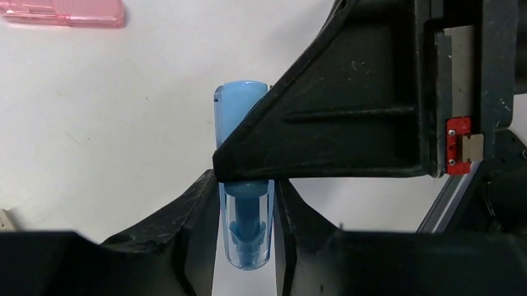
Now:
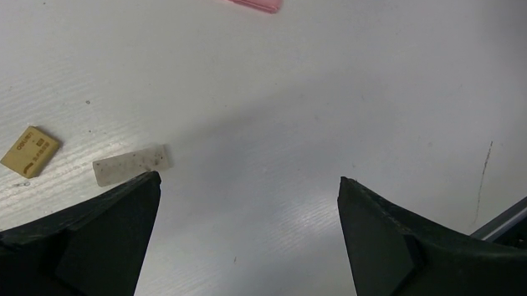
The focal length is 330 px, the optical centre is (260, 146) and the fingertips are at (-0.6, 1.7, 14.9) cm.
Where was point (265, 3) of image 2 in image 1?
[105, 18]
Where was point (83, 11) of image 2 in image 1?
out of view
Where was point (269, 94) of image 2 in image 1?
[142, 112]
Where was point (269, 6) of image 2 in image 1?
[111, 20]
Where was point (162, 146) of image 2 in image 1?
[2, 211]
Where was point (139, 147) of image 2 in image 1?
out of view
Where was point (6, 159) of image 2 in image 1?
out of view
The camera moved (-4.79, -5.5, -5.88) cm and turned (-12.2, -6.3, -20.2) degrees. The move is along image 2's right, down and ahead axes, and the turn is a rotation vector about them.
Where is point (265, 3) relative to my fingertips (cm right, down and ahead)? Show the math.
Match in image 1: (105, 18)
Lens distortion: small
Without the rotation = (105, 18) rotated by (12.2, 6.3, 20.2) degrees = (200, -109)
Shift in y = -109 - 3 = -112 px
Pixels from centre = -109 - 146 = -255 px
Depth = (focal length × move down - pixels from centre × move ahead) / shift = (330 × (-5.5) - (-255) × (-5.88)) / (-112) = (-1815 - 1499.4) / (-112) = -3314.4 / (-112) = 29.6 cm
Right of the camera = (x - centre x) × depth / focal length = (265 - 260) × 29.6 / 330 = 0.4 cm
Down from the camera = (y - centre y) × depth / focal length = (3 - 146) × 29.6 / 330 = -12.8 cm
From the fingertips = (right, down, depth) - fingertips = (0.4, -12.8, 29.6) - (-0.6, 1.7, 14.9) = (1.0, -14.5, 14.7) cm
Is that point where the fingertips would close? no
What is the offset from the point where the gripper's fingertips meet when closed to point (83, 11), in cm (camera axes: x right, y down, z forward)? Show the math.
Match in image 1: out of view, so can't triangulate
Depth ≈ 25.4 cm
Right of the camera ≈ -13.8 cm
Down from the camera ≈ -10.5 cm
From the fingertips = (right, down, depth) - fingertips = (-13.8, -10.5, 25.4) - (-0.6, 1.7, 14.9) = (-13.2, -12.2, 10.5) cm
Is that point where the fingertips would close? no
